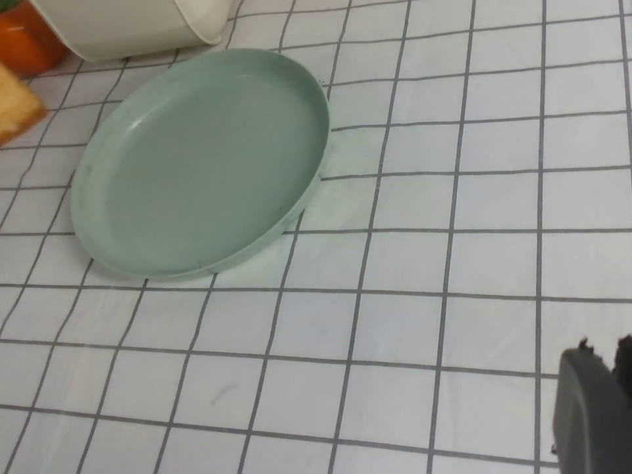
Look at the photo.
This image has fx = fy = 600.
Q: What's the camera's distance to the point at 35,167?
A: approx. 0.497 metres
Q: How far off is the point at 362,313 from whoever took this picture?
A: approx. 0.325 metres
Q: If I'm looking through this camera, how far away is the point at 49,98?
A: approx. 0.540 metres
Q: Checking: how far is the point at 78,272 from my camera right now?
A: approx. 0.417 metres
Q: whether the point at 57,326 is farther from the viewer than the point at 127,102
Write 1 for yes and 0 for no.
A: 0
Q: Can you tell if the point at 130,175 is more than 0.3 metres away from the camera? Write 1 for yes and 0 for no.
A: 1
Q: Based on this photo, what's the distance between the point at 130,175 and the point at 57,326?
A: approx. 0.116 metres
